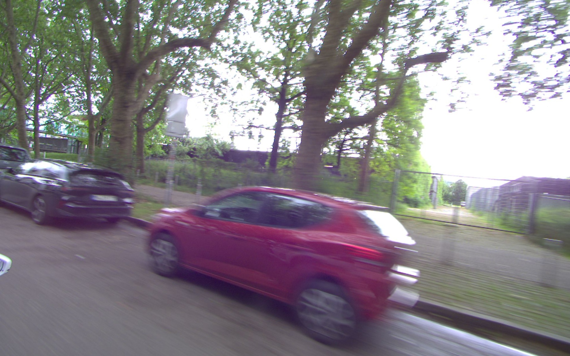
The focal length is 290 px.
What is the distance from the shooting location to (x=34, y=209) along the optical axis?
21.2 feet

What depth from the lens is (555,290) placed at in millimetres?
5680

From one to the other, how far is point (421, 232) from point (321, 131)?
7427 millimetres

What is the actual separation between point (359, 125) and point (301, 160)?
189 centimetres

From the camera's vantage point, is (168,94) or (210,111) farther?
(210,111)

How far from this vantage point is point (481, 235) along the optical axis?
42.0 ft

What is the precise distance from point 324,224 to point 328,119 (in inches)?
170

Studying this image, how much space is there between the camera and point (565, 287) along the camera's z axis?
6.02 meters

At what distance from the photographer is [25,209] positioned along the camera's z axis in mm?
6795

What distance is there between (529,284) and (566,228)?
7.54m

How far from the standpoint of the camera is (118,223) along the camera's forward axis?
25.7ft

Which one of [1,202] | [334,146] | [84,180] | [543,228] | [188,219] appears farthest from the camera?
[334,146]

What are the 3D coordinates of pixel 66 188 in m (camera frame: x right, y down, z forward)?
(-4.68, 0.05, 6.25)

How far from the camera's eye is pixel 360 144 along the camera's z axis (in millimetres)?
28182

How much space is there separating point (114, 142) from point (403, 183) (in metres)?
18.0

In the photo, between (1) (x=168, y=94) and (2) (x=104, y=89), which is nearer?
(1) (x=168, y=94)

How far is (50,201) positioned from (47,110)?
166 feet

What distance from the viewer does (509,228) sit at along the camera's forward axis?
1625 centimetres

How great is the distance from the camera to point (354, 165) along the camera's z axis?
27.3 meters

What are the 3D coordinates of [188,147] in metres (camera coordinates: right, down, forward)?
(-15.77, -5.88, 47.01)

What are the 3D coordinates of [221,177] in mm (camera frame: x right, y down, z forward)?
(-4906, -630, 22284)

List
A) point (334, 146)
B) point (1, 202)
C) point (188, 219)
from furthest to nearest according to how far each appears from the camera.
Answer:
point (334, 146) → point (1, 202) → point (188, 219)

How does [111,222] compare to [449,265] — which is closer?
[449,265]
